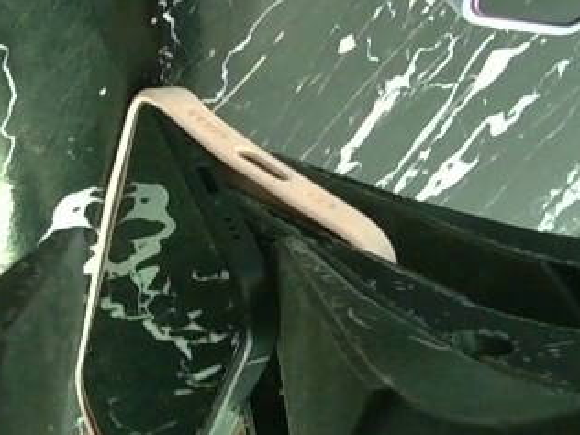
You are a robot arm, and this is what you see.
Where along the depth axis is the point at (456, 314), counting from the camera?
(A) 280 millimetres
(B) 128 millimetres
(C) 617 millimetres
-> B
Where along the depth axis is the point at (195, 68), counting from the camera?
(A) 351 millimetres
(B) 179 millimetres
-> B
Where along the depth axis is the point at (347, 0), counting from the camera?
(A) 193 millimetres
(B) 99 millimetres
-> A
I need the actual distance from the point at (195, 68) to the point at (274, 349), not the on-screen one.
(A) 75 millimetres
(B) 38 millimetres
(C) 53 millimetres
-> A
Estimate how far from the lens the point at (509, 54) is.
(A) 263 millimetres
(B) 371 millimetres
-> A
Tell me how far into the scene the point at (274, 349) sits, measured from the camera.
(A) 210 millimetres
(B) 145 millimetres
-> B
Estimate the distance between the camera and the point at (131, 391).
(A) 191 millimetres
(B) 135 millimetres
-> A
